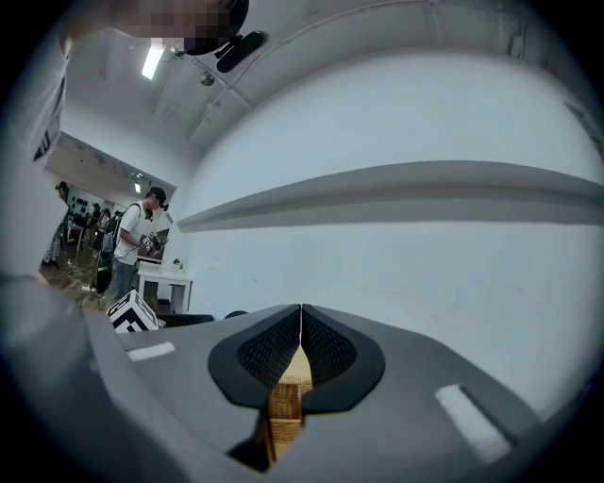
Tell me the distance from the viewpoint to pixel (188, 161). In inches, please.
83.9 inches, roughly.
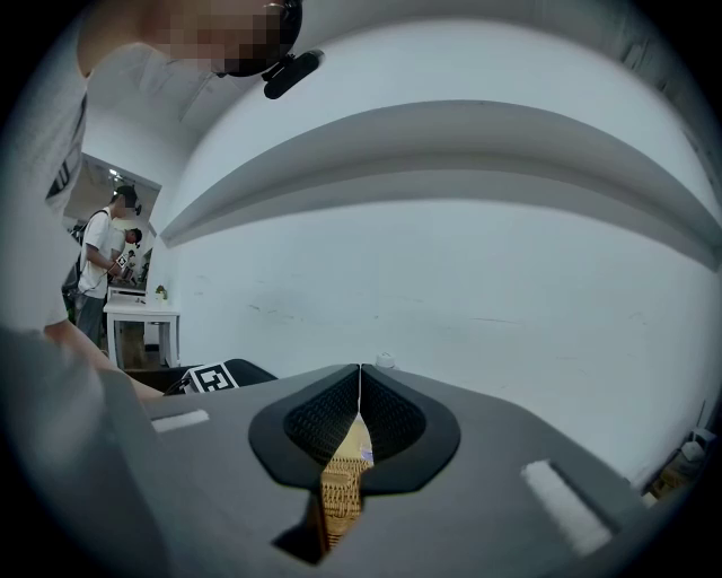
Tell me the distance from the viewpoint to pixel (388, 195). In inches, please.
16.7 inches, roughly.
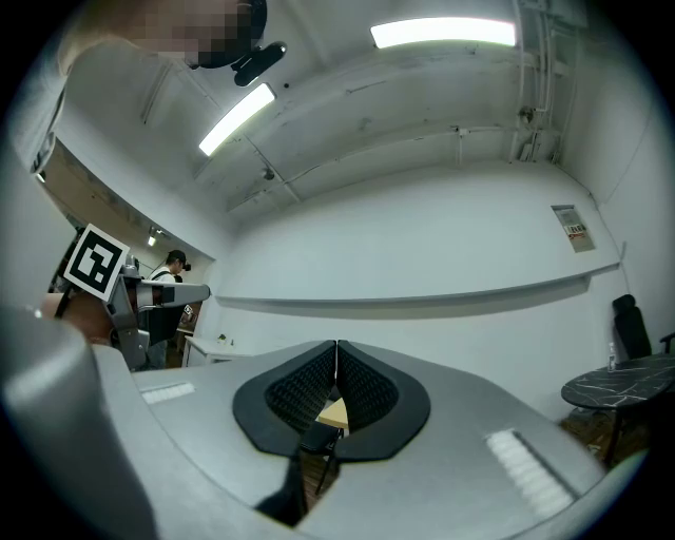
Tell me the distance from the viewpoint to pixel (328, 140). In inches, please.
67.7 inches, roughly.
